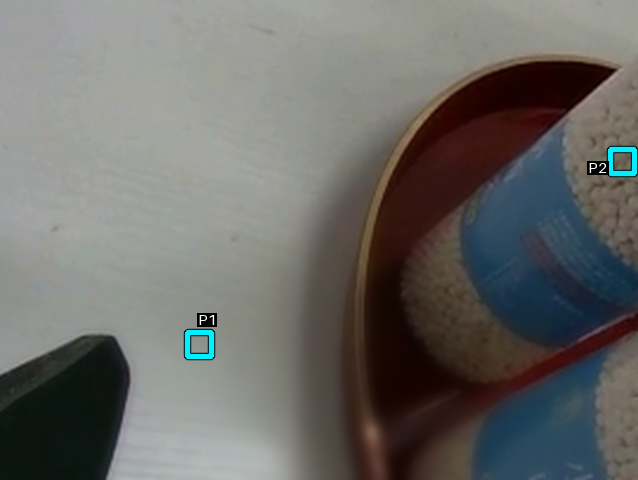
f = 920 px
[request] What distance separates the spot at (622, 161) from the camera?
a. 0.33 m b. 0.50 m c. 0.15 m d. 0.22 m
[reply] d
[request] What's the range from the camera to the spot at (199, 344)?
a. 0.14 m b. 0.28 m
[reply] b
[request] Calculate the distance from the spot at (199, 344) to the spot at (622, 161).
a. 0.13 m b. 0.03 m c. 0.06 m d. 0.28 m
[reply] a
